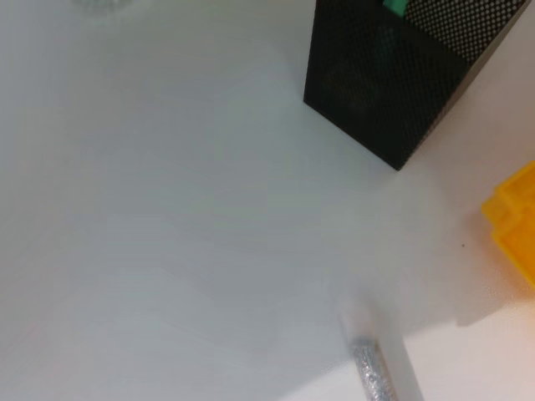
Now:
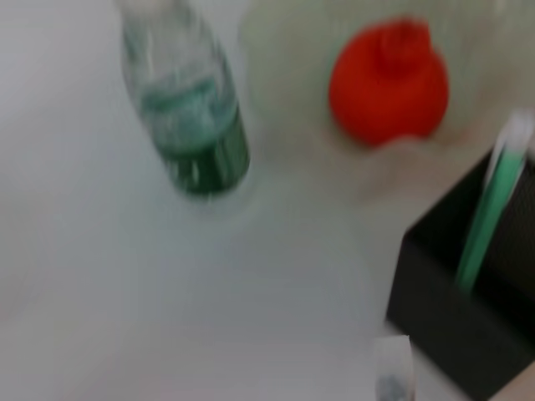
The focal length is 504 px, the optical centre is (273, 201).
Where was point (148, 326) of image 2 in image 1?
[43, 143]
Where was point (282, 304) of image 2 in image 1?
[193, 109]
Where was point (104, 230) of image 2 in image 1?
out of view
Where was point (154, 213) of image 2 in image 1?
[31, 21]
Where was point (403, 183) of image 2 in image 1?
out of view
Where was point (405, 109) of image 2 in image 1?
out of view
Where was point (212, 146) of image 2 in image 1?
out of view
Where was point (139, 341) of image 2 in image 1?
[34, 159]
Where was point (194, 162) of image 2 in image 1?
out of view
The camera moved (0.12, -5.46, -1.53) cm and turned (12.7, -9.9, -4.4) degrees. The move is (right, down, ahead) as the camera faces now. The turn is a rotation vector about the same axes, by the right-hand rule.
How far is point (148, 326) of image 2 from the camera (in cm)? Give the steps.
In image 1: (43, 143)
Lens distortion: small
Without the rotation = (43, 143) rotated by (-12.7, 9.9, 4.4) degrees = (143, 242)
Shift in y = 242 - 326 = -84 px
Pixels from centre = 242 - 201 = 41 px
Depth = (focal length * move down - pixels from centre * move ahead) / shift = (504 * (-5.46) - 41 * (-1.53)) / (-84) = (-2751.84 - (-62.73)) / (-84) = -2689.11 / (-84) = 32.0 cm
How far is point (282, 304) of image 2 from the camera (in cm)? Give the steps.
In image 1: (193, 109)
Lens distortion: small
Without the rotation = (193, 109) rotated by (-12.7, 9.9, 4.4) degrees = (284, 220)
Shift in y = 220 - 304 = -84 px
Pixels from centre = 220 - 201 = 19 px
Depth = (focal length * move down - pixels from centre * move ahead) / shift = (504 * (-5.46) - 19 * (-1.53)) / (-84) = (-2751.84 - (-29.07)) / (-84) = -2722.77 / (-84) = 32.4 cm
